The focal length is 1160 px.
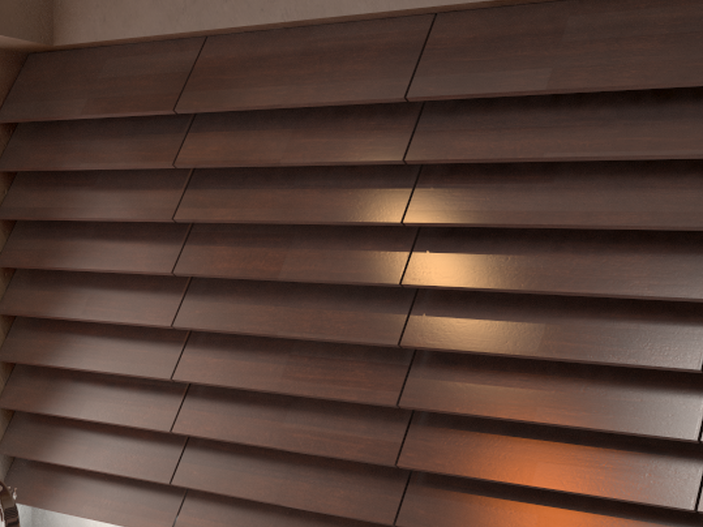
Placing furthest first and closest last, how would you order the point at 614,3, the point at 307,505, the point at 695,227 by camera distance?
the point at 307,505
the point at 614,3
the point at 695,227

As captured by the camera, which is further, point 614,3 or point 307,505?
point 307,505

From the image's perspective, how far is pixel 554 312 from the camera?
3341 mm

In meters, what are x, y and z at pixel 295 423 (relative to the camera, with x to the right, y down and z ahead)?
(-0.19, 0.54, 3.90)

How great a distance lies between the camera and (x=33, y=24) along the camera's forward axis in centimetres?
459

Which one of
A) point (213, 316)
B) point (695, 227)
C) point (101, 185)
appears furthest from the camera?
point (101, 185)

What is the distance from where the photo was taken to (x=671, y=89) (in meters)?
3.17

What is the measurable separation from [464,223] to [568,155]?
39 centimetres

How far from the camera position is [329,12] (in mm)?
3854

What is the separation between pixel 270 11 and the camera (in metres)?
4.01

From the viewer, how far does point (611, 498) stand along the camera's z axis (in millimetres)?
3159

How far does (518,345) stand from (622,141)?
0.66m

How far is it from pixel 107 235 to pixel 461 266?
160cm

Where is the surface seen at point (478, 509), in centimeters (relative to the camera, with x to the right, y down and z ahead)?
(38, 75, 346)

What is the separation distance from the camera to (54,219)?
457 cm

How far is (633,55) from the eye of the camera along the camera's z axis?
318 centimetres

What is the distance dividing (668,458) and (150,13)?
247 cm

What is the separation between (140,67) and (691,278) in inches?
90.5

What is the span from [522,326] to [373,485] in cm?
76

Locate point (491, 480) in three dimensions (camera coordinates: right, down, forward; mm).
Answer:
(414, 646, 3391)

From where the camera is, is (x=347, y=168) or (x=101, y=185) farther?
(x=101, y=185)

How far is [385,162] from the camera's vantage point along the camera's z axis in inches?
143
